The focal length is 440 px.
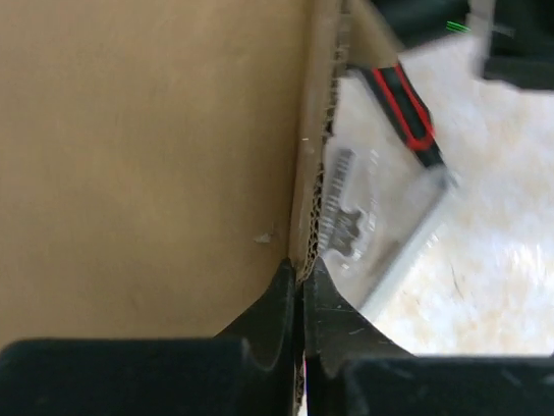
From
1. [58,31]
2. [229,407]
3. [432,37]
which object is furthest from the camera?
[432,37]

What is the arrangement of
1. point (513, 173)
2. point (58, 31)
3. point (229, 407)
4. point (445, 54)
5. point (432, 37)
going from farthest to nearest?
1. point (445, 54)
2. point (513, 173)
3. point (432, 37)
4. point (58, 31)
5. point (229, 407)

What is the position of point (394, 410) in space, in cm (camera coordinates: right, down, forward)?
(0.9, 1.6, 3.3)

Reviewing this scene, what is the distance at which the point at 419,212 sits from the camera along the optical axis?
1.256ft

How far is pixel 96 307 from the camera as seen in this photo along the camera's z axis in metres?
0.171

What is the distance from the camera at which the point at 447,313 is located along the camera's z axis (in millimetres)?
366

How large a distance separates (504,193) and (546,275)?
7.8 centimetres

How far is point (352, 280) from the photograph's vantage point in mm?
381

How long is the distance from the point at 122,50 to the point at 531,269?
0.355 metres

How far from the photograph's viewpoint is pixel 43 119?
0.168m

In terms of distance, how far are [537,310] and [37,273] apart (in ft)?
1.202

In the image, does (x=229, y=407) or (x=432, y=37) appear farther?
(x=432, y=37)

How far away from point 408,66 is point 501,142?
0.110 meters

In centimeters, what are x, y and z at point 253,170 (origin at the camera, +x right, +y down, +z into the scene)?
(-0.9, -1.4, 16.7)

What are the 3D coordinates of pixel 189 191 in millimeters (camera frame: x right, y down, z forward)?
(-32, -6, 168)

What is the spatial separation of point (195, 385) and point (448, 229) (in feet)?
1.242

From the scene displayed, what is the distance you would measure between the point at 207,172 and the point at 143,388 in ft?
0.455

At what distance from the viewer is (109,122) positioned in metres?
0.168

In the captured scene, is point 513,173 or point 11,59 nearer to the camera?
point 11,59

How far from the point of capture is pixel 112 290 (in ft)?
0.559

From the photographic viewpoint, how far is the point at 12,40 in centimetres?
16.7

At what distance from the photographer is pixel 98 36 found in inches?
6.55

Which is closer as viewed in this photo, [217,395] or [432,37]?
[217,395]
